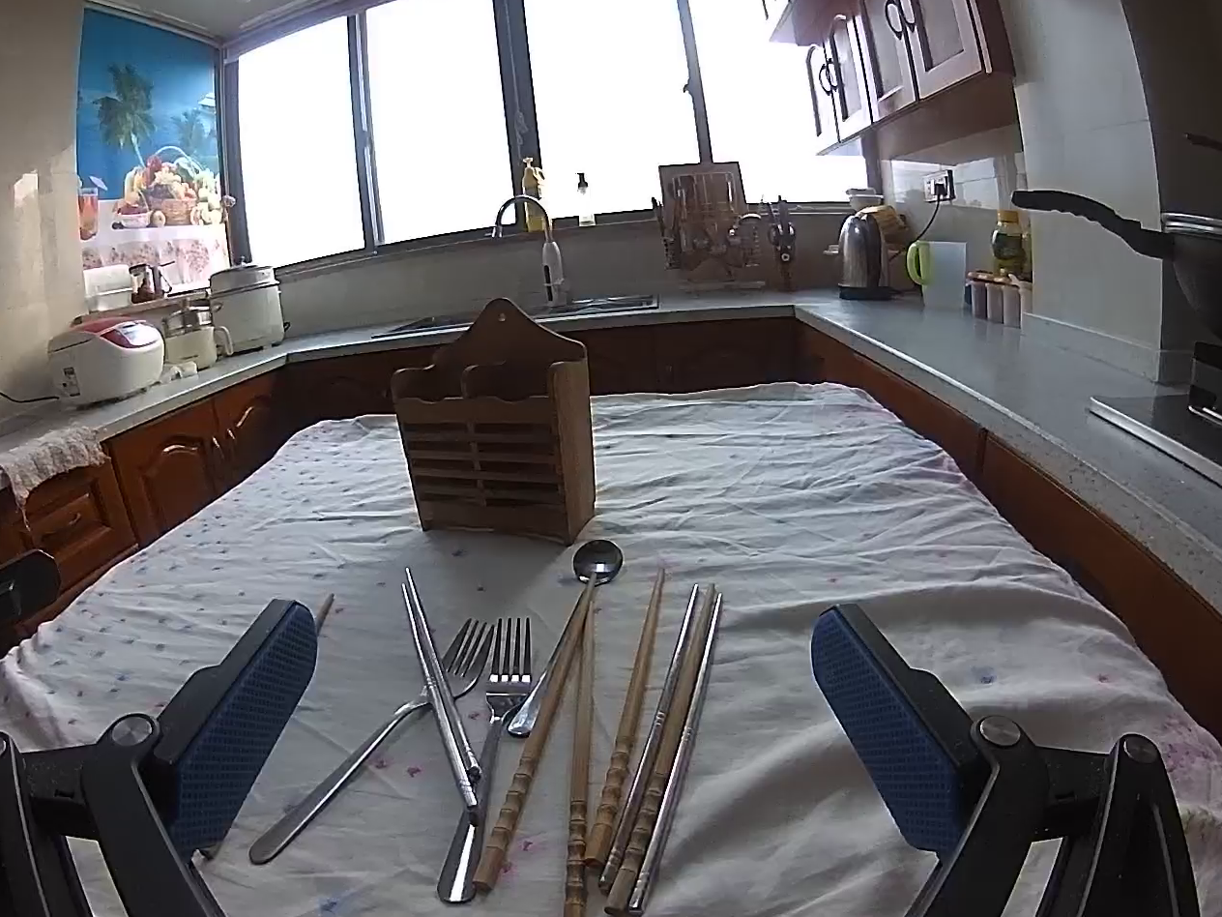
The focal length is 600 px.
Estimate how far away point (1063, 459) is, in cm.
35.5
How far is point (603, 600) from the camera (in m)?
0.374
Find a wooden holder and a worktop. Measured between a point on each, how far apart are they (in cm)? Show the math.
Wooden holder: pixel (496, 460), depth: about 45.7 cm
Worktop: pixel (840, 522), depth: about 42.0 cm
Gap in the image plane: about 26.9 cm
Depth gap = 45.7 - 42.0 = 3.7 cm
Distance = sqrt(gap in the image plane^2 + depth gap^2) = sqrt(26.9^2 + 3.7^2) = 27.2 cm
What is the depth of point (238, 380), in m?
1.398
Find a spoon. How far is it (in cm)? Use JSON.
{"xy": [596, 564], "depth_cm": 40.0}
